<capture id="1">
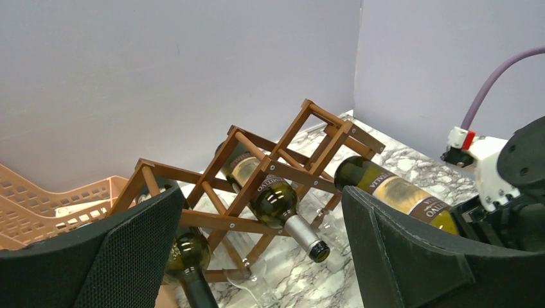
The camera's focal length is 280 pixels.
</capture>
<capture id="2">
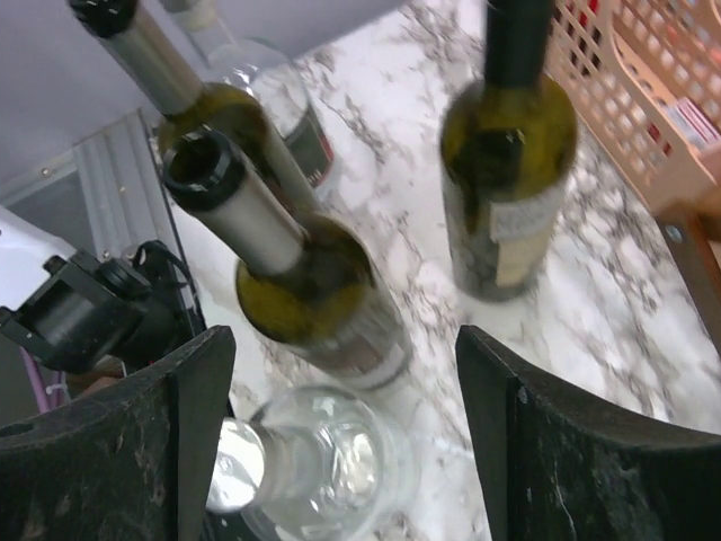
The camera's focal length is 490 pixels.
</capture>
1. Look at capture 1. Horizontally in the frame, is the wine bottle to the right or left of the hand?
right
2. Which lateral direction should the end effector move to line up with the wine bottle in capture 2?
right
